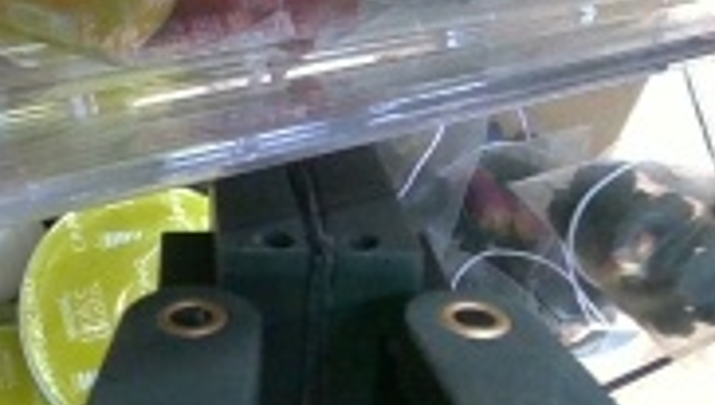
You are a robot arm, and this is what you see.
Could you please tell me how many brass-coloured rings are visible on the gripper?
Two brass-coloured rings
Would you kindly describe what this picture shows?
A dark gripper reaches in beneath a clear, shiny plastic surface, with a round yellow-green item with white printing on the left and clear packets with dark contents and white strings on the right.
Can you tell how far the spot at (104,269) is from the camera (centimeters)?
15.8
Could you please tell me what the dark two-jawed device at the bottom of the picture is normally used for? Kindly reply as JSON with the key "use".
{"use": "gripping and picking up objects"}
